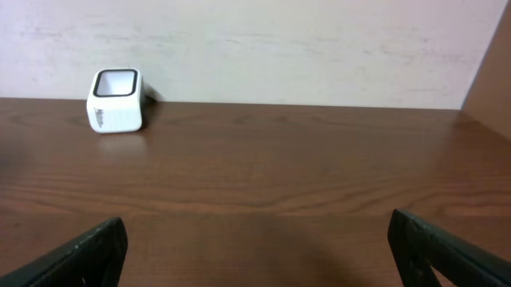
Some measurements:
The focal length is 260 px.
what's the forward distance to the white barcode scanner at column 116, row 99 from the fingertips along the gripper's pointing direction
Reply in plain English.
The along-axis distance from the fingertips to the white barcode scanner at column 116, row 99 works out to 36.7 cm.
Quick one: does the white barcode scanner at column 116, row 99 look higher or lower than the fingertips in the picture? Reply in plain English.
In the picture, the white barcode scanner at column 116, row 99 appears higher than the fingertips.
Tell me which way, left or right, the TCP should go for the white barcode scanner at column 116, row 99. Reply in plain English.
From the hand's current position, the white barcode scanner at column 116, row 99 is to the left.
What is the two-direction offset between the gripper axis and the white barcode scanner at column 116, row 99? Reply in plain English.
The in-plane displacement from the gripper axis to the white barcode scanner at column 116, row 99 amounts to 24.2 cm to the left and 4.7 cm down.
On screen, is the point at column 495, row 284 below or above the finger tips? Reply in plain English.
In the image, the point at column 495, row 284 is below the finger tips.
